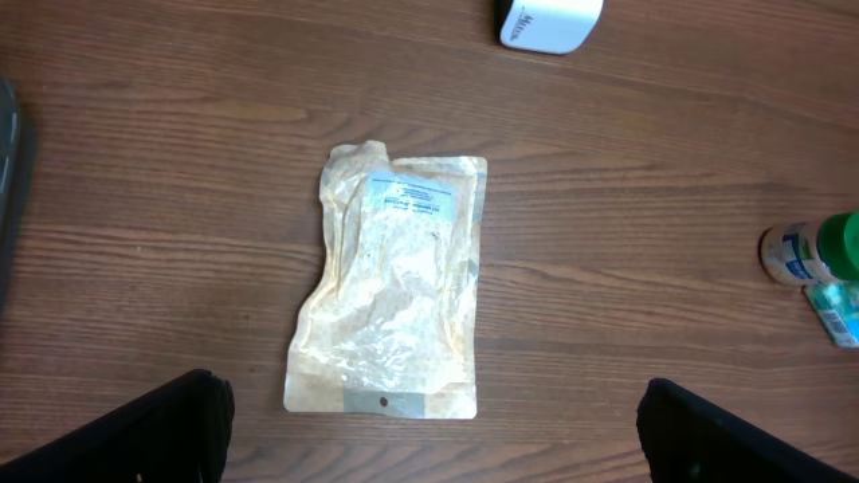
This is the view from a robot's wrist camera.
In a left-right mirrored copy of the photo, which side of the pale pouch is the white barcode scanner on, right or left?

Left

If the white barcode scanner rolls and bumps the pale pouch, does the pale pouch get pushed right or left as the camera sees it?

Left

